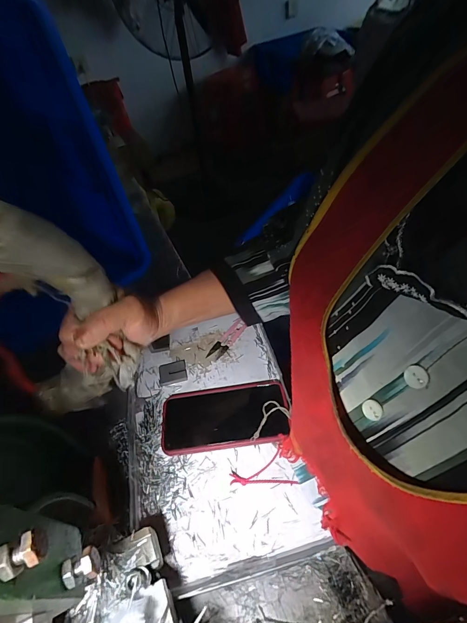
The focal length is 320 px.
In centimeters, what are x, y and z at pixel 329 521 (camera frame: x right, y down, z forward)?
(8.3, 18.0, 27.8)

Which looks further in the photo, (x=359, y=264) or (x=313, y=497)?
(x=313, y=497)

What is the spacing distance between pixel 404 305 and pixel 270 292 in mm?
206

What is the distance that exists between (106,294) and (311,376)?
0.18 metres

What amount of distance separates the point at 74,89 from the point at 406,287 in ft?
1.51

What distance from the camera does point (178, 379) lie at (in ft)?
1.52

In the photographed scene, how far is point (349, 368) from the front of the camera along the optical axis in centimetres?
21.5

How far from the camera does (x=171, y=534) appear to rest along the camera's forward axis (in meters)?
0.34

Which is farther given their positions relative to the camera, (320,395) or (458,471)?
(320,395)

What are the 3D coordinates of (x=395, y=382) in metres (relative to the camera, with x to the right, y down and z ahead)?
(0.096, 0.042, 0.190)

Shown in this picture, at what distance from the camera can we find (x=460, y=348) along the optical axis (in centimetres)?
16.2

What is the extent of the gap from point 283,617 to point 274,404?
0.646ft

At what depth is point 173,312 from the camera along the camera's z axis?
13.53 inches

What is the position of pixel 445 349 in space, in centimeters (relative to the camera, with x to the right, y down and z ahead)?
(11.0, 2.0, 16.8)

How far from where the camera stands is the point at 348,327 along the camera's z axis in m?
0.22

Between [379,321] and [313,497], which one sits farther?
[313,497]

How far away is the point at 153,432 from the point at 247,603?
0.664 feet

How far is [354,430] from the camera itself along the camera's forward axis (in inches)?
8.37

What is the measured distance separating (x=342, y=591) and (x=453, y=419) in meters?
0.25

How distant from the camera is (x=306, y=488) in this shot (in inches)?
12.16

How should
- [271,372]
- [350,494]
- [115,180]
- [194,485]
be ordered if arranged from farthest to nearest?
1. [115,180]
2. [271,372]
3. [194,485]
4. [350,494]

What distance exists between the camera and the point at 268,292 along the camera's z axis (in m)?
0.38

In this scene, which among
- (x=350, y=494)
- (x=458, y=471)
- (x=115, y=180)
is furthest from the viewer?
(x=115, y=180)
